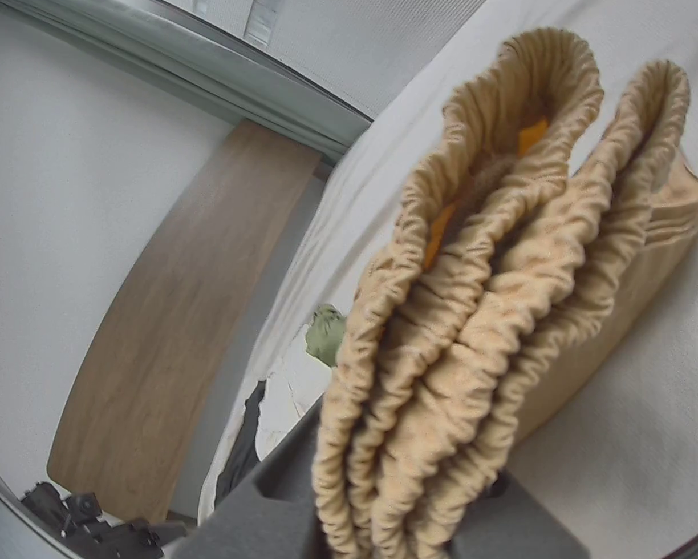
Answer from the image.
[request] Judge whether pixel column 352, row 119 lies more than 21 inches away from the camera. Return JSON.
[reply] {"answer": true}
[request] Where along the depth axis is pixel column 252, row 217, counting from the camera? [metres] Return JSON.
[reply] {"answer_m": 1.044}
